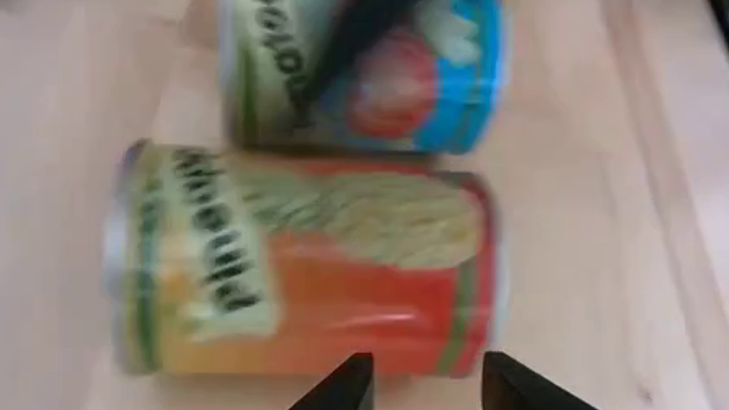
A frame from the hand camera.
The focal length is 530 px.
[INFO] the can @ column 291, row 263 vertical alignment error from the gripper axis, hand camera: Up 1.3 centimeters.
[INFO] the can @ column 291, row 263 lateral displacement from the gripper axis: Left 3.2 centimeters.
